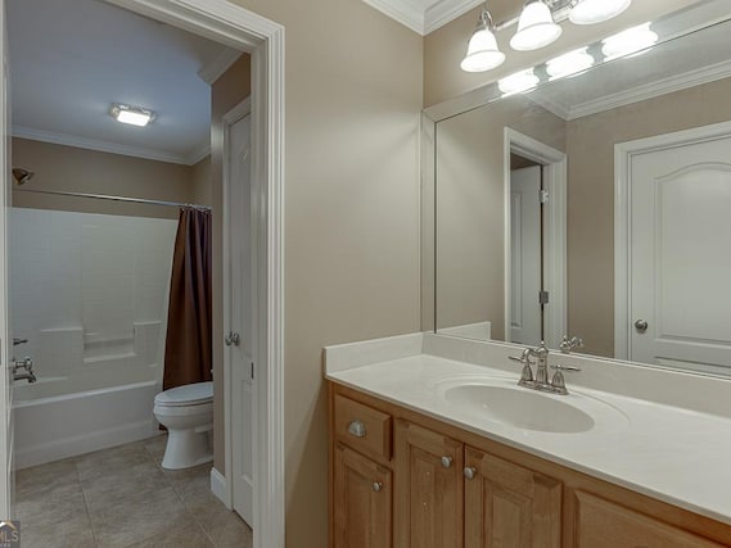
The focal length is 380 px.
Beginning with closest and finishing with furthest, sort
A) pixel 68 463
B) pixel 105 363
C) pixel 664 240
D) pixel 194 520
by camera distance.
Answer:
pixel 664 240, pixel 194 520, pixel 68 463, pixel 105 363

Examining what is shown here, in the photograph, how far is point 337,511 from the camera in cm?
144

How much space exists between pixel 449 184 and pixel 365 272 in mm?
616

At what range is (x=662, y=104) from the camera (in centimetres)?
126

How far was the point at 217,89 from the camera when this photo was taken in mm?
2145

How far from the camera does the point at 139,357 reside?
3202mm

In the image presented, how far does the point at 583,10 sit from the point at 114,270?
3.51 metres

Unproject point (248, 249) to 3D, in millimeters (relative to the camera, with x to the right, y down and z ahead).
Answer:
(-610, -127, 1965)

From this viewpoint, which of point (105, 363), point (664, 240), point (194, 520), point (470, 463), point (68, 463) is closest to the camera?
point (470, 463)

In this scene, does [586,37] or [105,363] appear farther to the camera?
[105,363]

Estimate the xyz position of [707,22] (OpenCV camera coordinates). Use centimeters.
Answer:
(98, -72, 115)

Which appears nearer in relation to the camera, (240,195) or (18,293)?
(240,195)

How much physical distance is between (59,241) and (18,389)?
44.1 inches

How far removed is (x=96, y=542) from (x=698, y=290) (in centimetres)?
262

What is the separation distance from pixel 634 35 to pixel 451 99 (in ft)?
2.21

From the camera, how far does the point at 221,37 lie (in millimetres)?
1278

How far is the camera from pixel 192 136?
3.34 meters

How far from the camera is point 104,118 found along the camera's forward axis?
9.50ft

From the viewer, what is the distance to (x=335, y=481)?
1.45 meters

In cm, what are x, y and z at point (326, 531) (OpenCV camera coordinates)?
(-15, 102, 151)

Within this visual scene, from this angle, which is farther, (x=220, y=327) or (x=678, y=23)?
(x=220, y=327)

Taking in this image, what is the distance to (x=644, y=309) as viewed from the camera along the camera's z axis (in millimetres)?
1308

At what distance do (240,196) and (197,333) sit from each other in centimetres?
149
